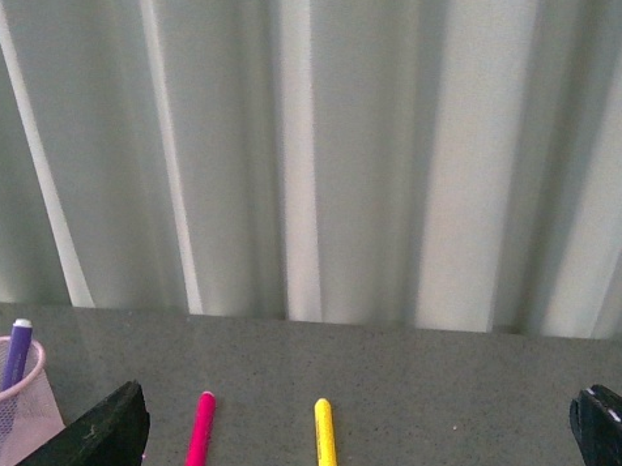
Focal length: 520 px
(1) how far ahead along the gripper direction is the pink pen @ column 195, row 465
a. 231 mm
b. 343 mm
c. 758 mm
d. 510 mm
Solution: a
(2) In the left-right direction, how far is the pink pen @ column 195, row 465 from the fingers?
a. left 107 mm
b. right 107 mm
Solution: a
(3) What vertical offset, in the gripper frame, lies between the pink pen @ column 195, row 465 and the gripper's approach axis?
a. down 289 mm
b. up 289 mm
Solution: a
